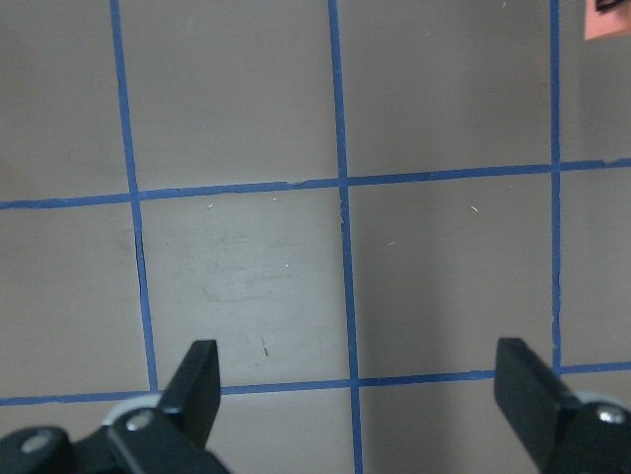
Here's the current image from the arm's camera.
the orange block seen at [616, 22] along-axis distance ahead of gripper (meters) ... 0.243
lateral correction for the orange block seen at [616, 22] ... right
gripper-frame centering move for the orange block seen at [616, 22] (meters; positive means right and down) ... (0.213, -0.161)
